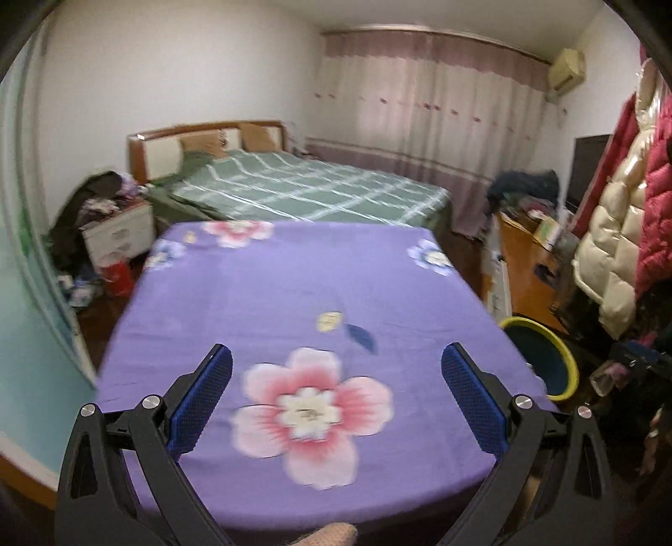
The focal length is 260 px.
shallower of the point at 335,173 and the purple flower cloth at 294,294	The purple flower cloth at 294,294.
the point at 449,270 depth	52.2 centimetres.
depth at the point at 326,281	44.6 centimetres.
